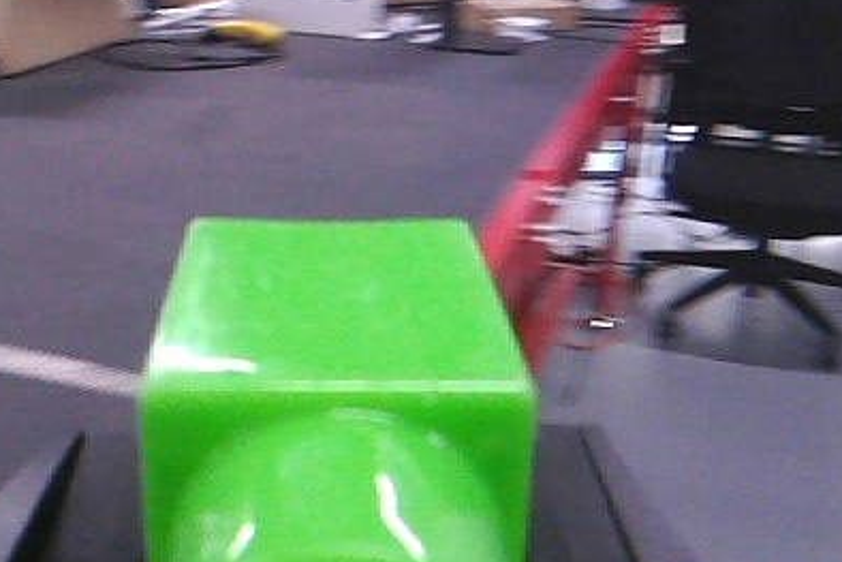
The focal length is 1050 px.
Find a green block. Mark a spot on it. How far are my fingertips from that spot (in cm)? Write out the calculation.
Where the fingertips would meet: at (310, 458), depth ≈ 12.0 cm
Green block: at (338, 349), depth ≈ 9.6 cm
Forward = object depth - fingertip depth = 9.6 - 12.0 = -2.4 cm
Right of the fingertips ≈ 0.3 cm
Down from the fingertips ≈ -1.6 cm
Straight-line distance = √(forward² + right² + down²) = √((-2.4)² + 0.3² + (-1.6)²) = 2.9 cm
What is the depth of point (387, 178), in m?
1.121
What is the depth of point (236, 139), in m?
1.219
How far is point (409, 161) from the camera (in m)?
1.183
